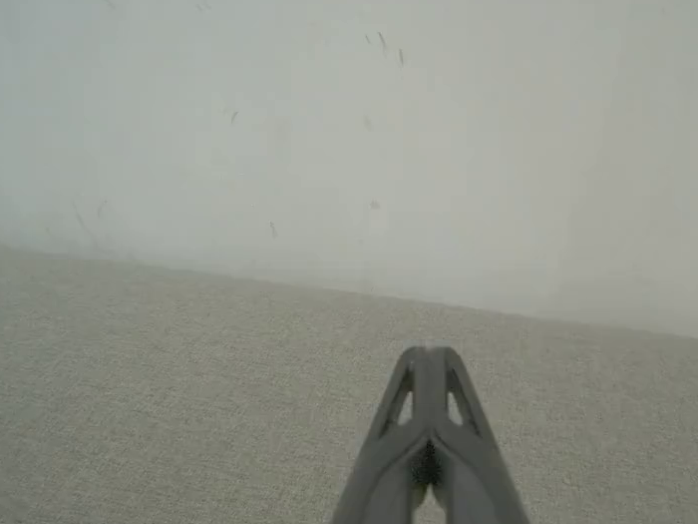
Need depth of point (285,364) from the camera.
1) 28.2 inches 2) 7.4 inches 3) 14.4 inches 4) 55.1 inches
3
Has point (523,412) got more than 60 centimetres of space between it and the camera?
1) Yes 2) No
2
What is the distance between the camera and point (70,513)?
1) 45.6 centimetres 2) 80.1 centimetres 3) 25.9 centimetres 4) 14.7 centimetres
3
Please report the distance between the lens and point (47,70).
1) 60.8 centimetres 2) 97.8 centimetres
1
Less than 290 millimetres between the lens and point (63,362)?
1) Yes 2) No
2
